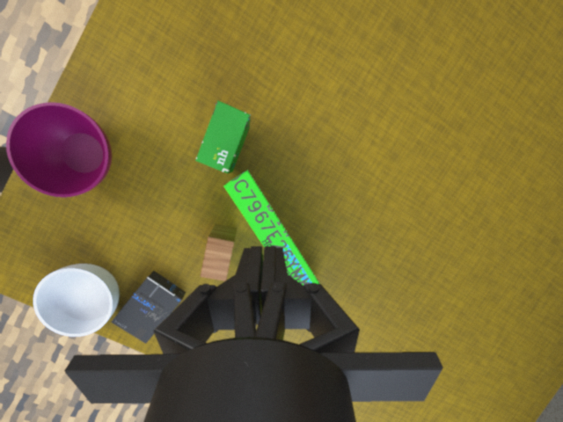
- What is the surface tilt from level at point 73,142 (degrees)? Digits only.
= 0
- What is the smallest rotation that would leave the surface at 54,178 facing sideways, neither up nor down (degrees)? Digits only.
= 31
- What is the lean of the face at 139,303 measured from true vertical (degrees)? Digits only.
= 90
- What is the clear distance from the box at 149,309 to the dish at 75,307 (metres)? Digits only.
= 0.004
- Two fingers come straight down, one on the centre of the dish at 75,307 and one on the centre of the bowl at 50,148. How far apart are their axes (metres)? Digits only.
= 0.181
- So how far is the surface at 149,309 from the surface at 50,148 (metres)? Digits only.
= 0.227
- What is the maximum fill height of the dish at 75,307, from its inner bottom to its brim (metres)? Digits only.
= 0.026
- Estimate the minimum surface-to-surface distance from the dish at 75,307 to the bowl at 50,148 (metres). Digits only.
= 0.089
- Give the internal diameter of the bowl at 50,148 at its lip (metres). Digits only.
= 0.093
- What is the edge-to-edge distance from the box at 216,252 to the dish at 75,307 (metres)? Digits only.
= 0.119
